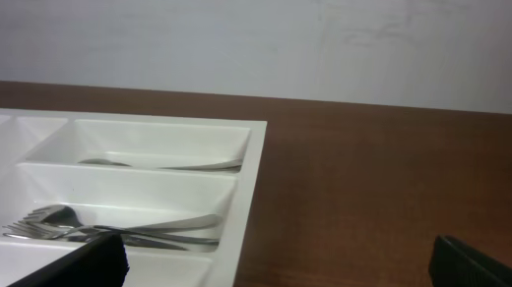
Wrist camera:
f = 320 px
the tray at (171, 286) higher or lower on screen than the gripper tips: Lower.
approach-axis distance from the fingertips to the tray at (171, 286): 106 mm.
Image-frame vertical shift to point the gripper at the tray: Down.
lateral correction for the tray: Left.
